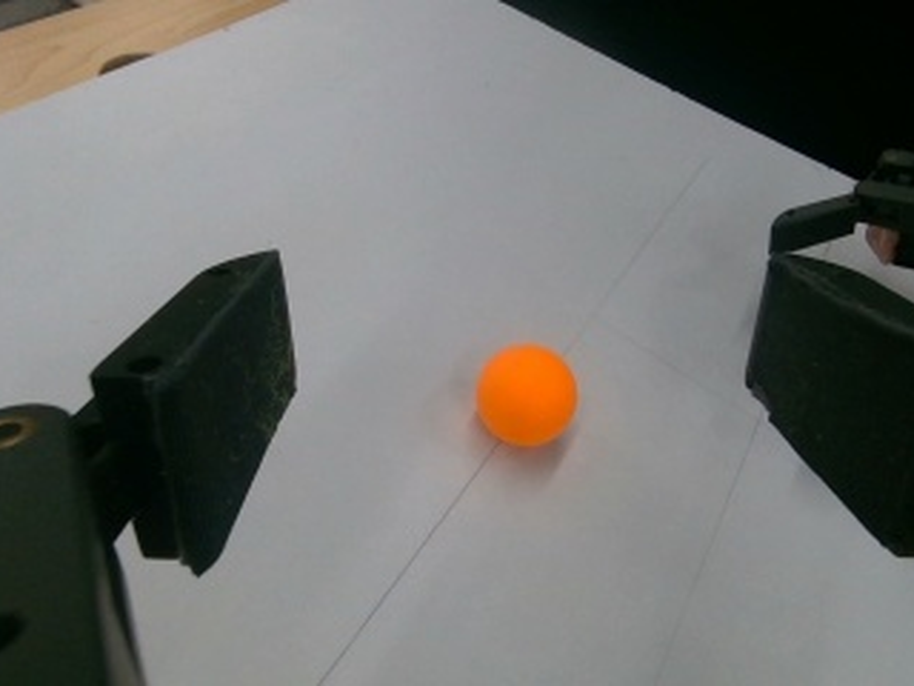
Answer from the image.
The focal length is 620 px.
Is the breadth of the orange ball at 526,378 smaller than 20 mm? True or false?

False.

How far away from the viewer does the orange ball at 526,378 sit?

230 mm.

